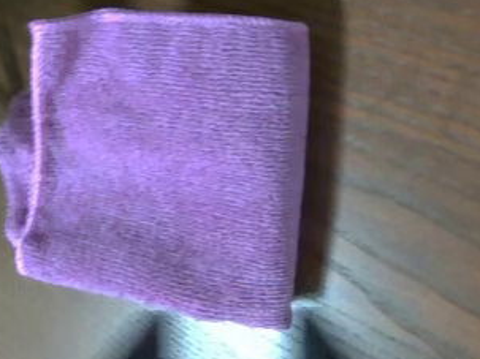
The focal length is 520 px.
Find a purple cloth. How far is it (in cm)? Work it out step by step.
Pixel: (154, 130)
Edge pixels: (138, 301), (161, 12)
Apparent size = sqrt((161 - 138)^2 + (301 - 12)^2) = 290 px
True size: about 12.0 cm
Distance from the camera = focal length * true size / apparent size = 520 * 12.0 / 290 = 21.5 cm
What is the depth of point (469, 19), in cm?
18.8
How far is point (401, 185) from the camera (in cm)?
20.6
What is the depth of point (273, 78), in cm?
19.5
